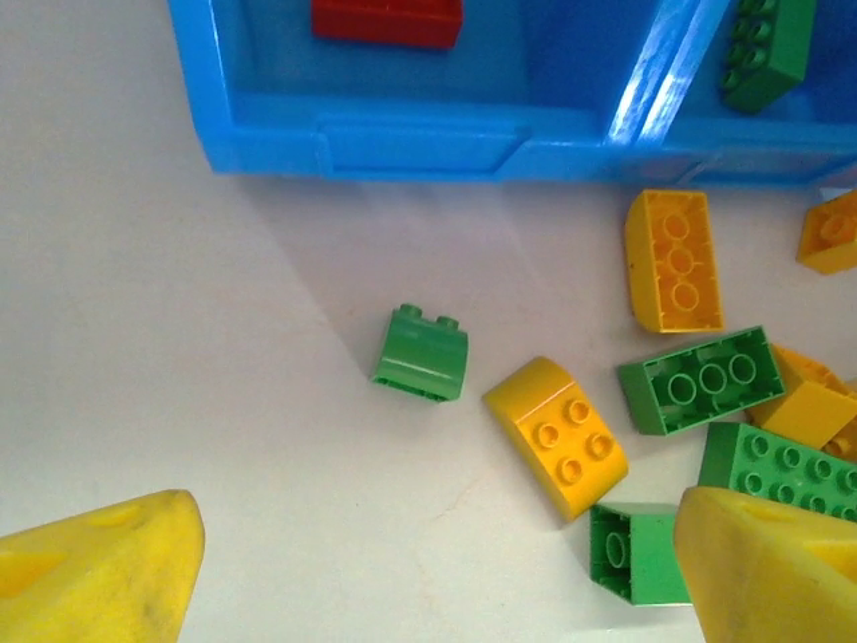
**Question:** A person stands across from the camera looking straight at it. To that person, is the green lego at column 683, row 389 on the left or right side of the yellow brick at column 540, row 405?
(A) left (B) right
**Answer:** (A)

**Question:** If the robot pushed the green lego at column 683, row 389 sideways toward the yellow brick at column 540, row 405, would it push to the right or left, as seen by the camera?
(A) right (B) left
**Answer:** (B)

